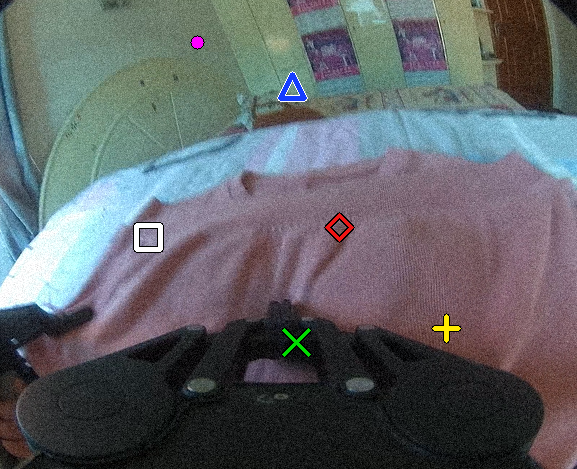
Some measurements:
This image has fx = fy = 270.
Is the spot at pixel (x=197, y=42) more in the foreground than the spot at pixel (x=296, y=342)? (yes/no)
no
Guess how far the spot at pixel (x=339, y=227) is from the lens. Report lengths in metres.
around 0.179 m
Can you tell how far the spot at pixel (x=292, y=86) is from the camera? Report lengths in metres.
around 2.024 m
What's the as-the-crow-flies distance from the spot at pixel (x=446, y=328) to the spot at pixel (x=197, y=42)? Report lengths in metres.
around 2.140 m
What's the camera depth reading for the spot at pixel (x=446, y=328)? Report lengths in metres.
around 0.111 m
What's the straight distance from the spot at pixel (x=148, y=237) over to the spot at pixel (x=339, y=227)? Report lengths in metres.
around 0.217 m
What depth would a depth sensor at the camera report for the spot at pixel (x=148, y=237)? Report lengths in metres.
around 0.280 m
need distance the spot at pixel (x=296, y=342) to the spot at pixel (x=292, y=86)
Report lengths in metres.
around 2.389 m
